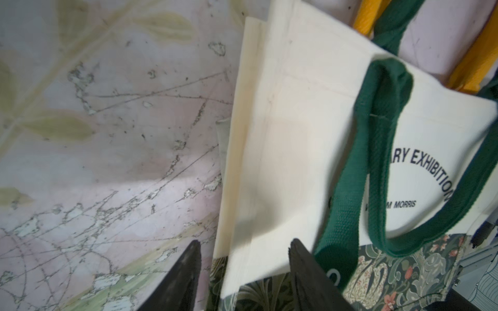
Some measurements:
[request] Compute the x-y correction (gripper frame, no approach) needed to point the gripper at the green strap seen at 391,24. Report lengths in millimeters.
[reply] The gripper should go 84 millimeters to the right and 104 millimeters up.
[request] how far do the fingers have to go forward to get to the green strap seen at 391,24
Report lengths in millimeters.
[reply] About 57 millimeters.
